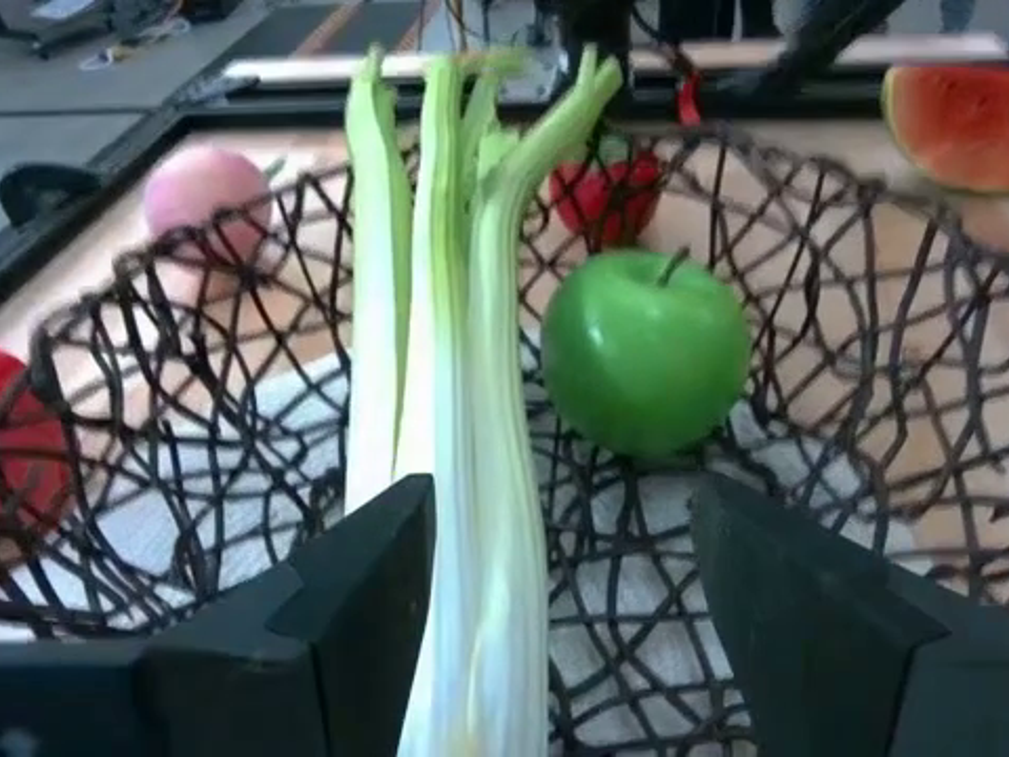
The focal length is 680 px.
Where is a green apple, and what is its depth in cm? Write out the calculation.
Pixel: (646, 337)
Edges: (543, 353), (749, 353)
Span in the image = 749 - 543 = 206 px
Physical span ≈ 7.6 cm
Distance = focal length · physical span / span in the image = 680 · 7.6 / 206 = 25.1 cm
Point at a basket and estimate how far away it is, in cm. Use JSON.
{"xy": [940, 423], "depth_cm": 28.7}
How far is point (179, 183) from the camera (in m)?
0.390
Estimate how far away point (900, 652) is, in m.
0.060
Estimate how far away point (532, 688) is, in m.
0.160
